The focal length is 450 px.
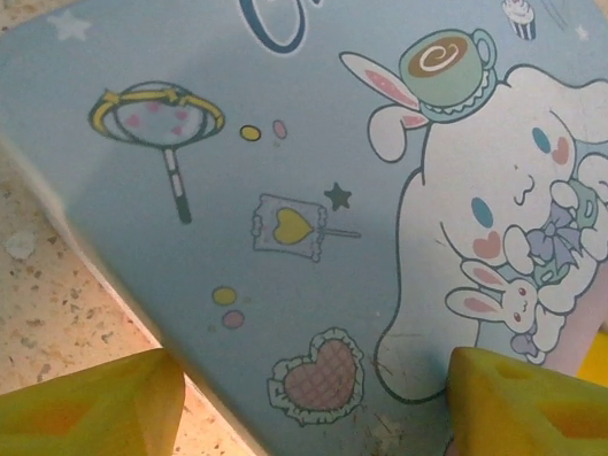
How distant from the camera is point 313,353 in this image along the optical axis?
0.274 ft

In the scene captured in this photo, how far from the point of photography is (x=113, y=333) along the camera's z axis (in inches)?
5.38

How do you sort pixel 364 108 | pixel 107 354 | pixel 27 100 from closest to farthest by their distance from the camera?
pixel 27 100 → pixel 364 108 → pixel 107 354

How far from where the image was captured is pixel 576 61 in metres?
0.14

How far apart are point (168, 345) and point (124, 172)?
0.099ft

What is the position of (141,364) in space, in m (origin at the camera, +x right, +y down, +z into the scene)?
(-0.029, 0.025, 0.083)

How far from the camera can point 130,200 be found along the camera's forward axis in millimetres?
74

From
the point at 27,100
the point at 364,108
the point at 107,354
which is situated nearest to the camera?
the point at 27,100

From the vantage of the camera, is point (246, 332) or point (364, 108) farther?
point (364, 108)

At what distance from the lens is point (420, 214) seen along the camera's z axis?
100 mm

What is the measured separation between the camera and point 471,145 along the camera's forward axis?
0.365 feet

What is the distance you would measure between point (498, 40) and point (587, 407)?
0.317 ft

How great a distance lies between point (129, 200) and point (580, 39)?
14.6cm

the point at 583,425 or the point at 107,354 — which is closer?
the point at 583,425

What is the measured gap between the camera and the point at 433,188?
103 millimetres

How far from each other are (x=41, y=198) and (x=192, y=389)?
8.9 cm

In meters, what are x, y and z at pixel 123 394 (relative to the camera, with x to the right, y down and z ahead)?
(-0.029, 0.027, 0.073)

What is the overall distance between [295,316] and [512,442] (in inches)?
1.54

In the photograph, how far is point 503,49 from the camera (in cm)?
12.4

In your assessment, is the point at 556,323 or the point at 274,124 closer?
the point at 274,124

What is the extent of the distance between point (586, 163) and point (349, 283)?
0.09m

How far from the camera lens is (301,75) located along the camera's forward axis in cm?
9.3

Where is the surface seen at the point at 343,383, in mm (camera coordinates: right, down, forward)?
(7, 29, 85)
